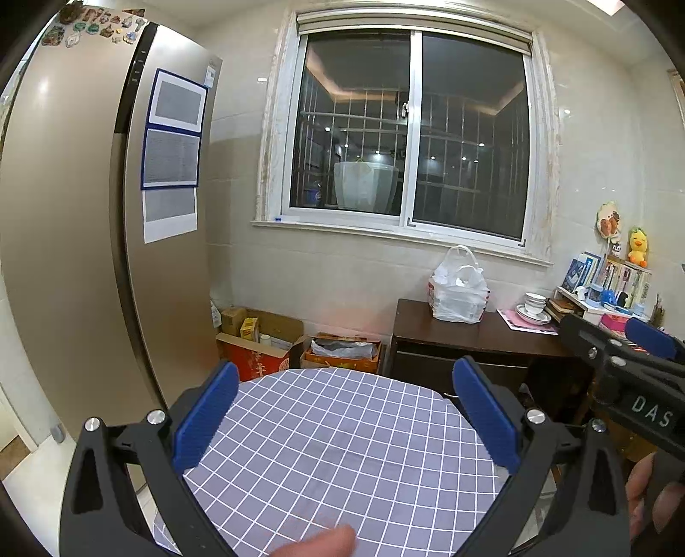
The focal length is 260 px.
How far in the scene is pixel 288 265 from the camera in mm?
1427

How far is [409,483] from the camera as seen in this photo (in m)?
0.324

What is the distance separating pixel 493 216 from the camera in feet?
3.878

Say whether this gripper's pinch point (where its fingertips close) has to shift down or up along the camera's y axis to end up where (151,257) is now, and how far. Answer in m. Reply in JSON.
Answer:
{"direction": "up", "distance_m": 0.137}

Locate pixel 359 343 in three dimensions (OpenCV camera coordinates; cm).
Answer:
(7.0, 27.1, 123.6)

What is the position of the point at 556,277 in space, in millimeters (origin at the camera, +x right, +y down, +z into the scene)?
(1129, -48, 1072)

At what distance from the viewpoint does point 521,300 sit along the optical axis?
1.163m

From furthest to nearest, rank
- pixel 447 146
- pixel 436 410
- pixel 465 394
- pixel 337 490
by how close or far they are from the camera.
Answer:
pixel 447 146 → pixel 436 410 → pixel 337 490 → pixel 465 394

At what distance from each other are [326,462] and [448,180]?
129.9 centimetres

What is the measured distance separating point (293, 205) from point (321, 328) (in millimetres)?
738

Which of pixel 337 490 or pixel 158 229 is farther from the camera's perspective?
pixel 158 229

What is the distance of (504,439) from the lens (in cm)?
6.2

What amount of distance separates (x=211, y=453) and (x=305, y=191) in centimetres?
138.7

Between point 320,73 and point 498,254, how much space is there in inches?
55.97

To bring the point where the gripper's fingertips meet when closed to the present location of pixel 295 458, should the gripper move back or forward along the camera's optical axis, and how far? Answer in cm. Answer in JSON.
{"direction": "forward", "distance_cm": 23.2}

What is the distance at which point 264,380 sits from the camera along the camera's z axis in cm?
54.5

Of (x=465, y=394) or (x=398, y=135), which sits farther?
(x=398, y=135)

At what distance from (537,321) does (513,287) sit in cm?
22.5

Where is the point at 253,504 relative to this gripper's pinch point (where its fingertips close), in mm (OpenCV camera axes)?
(-130, 277, 134)

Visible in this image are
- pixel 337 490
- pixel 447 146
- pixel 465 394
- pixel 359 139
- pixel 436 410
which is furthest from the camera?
pixel 359 139

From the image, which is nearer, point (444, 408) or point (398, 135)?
point (444, 408)

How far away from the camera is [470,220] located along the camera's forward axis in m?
1.221

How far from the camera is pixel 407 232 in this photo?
1.239 meters

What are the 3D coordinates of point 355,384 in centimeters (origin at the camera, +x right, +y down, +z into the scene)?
(2.3, 21.9, 56.6)

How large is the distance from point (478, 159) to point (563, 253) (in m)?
0.668

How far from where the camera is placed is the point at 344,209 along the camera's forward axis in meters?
1.421

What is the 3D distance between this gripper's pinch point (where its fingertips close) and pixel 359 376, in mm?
497
